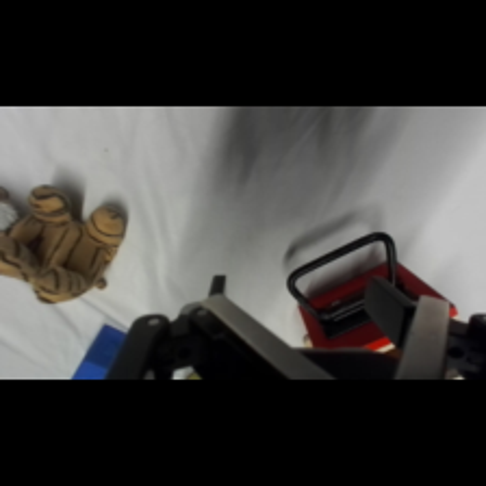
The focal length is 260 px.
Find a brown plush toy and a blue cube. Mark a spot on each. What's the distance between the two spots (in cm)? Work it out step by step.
Brown plush toy: pixel (59, 244), depth ≈ 22.9 cm
Blue cube: pixel (103, 352), depth ≈ 28.3 cm
Gap in the image plane ≈ 11.7 cm
Depth gap = 28.3 − 22.9 = 5.4 cm
Total distance = √(gap in the image plane² + depth gap²) = √(11.7² + 5.4²) = 12.9 cm
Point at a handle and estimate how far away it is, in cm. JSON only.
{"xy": [346, 263], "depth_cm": 29.6}
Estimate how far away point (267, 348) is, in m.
0.082
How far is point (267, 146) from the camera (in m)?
0.239
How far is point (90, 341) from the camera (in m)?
0.317
